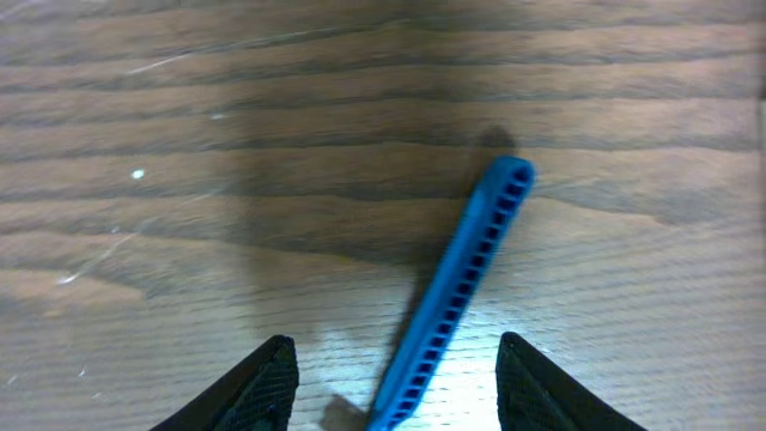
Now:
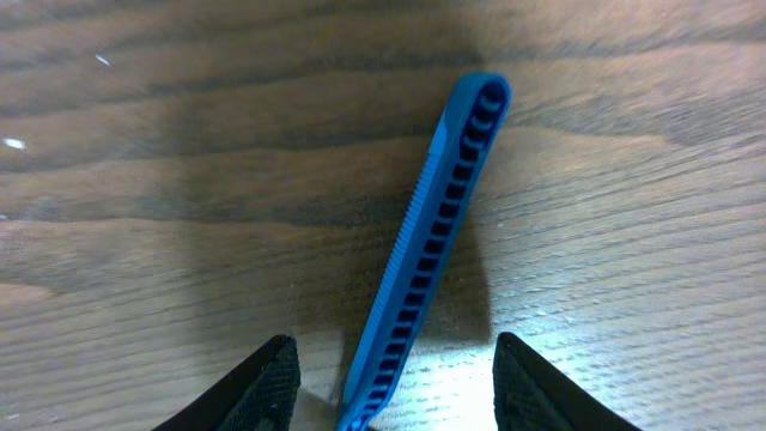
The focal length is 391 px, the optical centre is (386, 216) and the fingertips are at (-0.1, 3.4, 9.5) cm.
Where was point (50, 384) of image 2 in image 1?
[132, 371]
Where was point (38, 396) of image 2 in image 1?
[121, 380]
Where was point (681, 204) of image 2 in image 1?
[664, 271]
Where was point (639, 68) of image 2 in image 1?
[637, 162]
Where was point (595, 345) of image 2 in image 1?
[588, 381]
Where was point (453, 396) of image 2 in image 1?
[464, 414]
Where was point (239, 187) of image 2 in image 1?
[310, 225]
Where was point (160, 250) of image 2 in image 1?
[240, 269]
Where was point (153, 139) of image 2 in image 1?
[247, 181]
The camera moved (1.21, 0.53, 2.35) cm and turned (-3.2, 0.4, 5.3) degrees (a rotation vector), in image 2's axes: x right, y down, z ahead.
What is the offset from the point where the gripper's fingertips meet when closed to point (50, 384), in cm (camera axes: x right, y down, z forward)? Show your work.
Match in image 1: (132, 371)
Lens distortion: small
Without the rotation = (132, 371) rotated by (3.2, -0.4, -5.3) degrees = (148, 369)
Shift in x = 148 - 50 = 98 px
Pixels from centre = 148 - 386 = -238 px
Depth = (focal length * move right - pixels from centre * move ahead) / shift = (391 * 1.21 - (-238) * 2.35) / 98 = (473.11 - (-559.3)) / 98 = 1032.41 / 98 = 10.5 cm
Right of the camera = (x - centre x) * depth / focal length = (50 - 386) * 10.5 / 391 = -9.0 cm
Down from the camera = (y - centre y) * depth / focal length = (384 - 216) * 10.5 / 391 = 4.5 cm
From the fingertips = (right, down, depth) - fingertips = (-9.0, 4.5, 10.5) - (-0.1, 3.4, 9.5) = (-8.9, 1.1, 1.0) cm
Between the fingers? no
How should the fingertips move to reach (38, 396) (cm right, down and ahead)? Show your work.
Match in image 1: (121, 380)
Lens distortion: small
Without the rotation = (121, 380) rotated by (3.2, -0.4, -5.3) degrees = (138, 379)
Shift in x = 138 - 38 = 100 px
Pixels from centre = 138 - 386 = -248 px
Depth = (focal length * move right - pixels from centre * move ahead) / shift = (391 * 1.21 - (-248) * 2.35) / 100 = (473.11 - (-582.8)) / 100 = 1055.91 / 100 = 10.6 cm
Right of the camera = (x - centre x) * depth / focal length = (38 - 386) * 10.6 / 391 = -9.4 cm
Down from the camera = (y - centre y) * depth / focal length = (396 - 216) * 10.6 / 391 = 4.9 cm
From the fingertips = (right, down, depth) - fingertips = (-9.4, 4.9, 10.6) - (-0.1, 3.4, 9.5) = (-9.3, 1.5, 1.1) cm
Between the fingers? no
